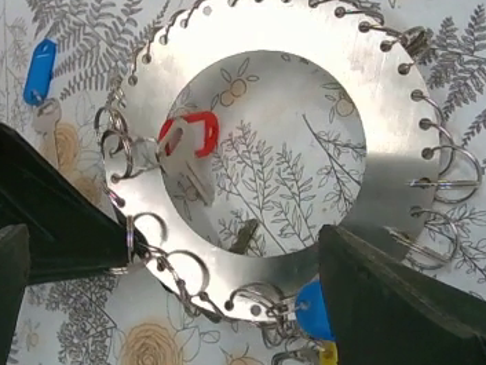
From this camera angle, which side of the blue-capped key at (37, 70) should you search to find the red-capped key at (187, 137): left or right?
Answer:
right
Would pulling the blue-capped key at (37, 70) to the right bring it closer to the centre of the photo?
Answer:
yes
